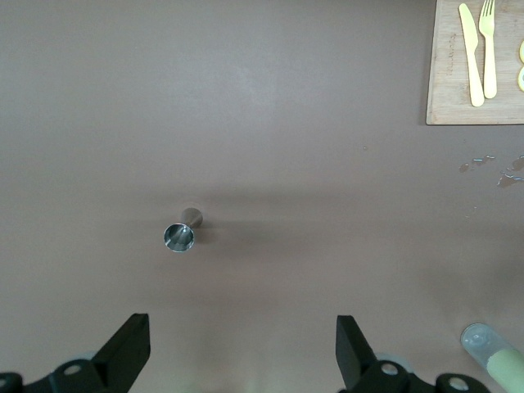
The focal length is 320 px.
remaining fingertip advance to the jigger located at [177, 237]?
0.38 m
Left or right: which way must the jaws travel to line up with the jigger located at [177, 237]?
Left
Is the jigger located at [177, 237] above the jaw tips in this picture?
Yes
